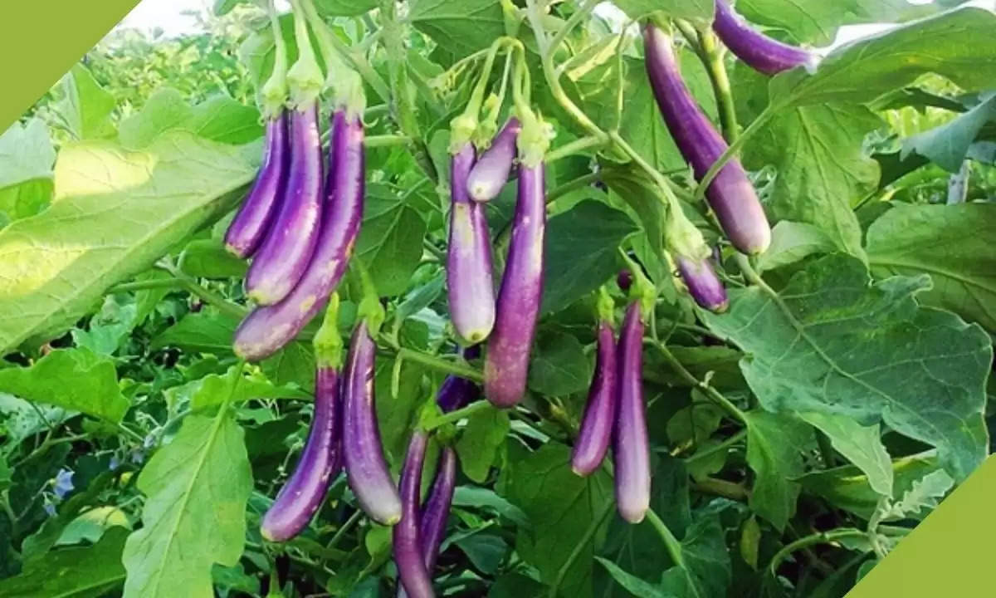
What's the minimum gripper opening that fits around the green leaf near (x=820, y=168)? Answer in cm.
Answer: 10.7 centimetres
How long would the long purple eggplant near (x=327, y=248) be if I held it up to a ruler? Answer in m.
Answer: 0.190 metres
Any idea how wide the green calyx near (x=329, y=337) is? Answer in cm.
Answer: 2.2 centimetres
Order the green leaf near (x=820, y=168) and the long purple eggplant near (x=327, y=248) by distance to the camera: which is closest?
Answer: the long purple eggplant
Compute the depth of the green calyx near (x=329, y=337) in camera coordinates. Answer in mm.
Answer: 1424 millimetres
